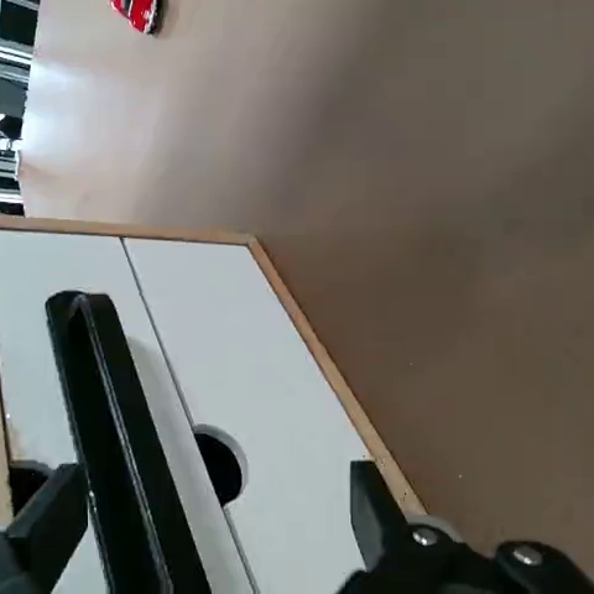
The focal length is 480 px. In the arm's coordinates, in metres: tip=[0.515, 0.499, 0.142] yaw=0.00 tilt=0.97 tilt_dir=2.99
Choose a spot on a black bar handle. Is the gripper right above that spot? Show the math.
Black bar handle: at (109, 408)
Spot straight below the gripper: (469, 408)
Error right in the picture ≈ -0.061 m
Error up in the picture ≈ 0.010 m
Picture right, in the arm's axes = (cos(yaw), sin(yaw)) = (cos(0.00), sin(0.00)) = (1.000, 0.000)
Picture up, in the arm's axes = (-sin(yaw), cos(yaw)) = (0.000, 1.000)
Move = error right · picture right + error up · picture up = -0.061 · (1.000, 0.000) + 0.010 · (0.000, 1.000) = (-0.061, 0.010) m
Target = tip + move = (0.515, 0.499) + (-0.061, 0.010) = (0.454, 0.509) m
Distance to move = √((-0.061)² + 0.010²) = 0.062 m
Lined up (within 0.02 m)? 0.062 ≥ 0.02, so no
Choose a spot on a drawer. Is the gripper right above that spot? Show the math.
Drawer: at (222, 408)
Spot straight below the gripper: (469, 408)
Error right in the picture ≈ -0.079 m
Error up in the picture ≈ -0.002 m
Picture right, in the arm's axes = (cos(yaw), sin(yaw)) = (cos(0.00), sin(0.00)) = (1.000, 0.000)
Picture up, in the arm's axes = (-sin(yaw), cos(yaw)) = (0.000, 1.000)
Move = error right · picture right + error up · picture up = -0.079 · (1.000, 0.000) + (-0.002) · (0.000, 1.000) = (-0.079, -0.002) m
Target = tip + move = (0.515, 0.499) + (-0.079, -0.002) = (0.436, 0.497) m
Distance to move = √((-0.079)² + (-0.002)²) = 0.079 m
Lined up (within 0.02 m)? 0.079 ≥ 0.02, so no
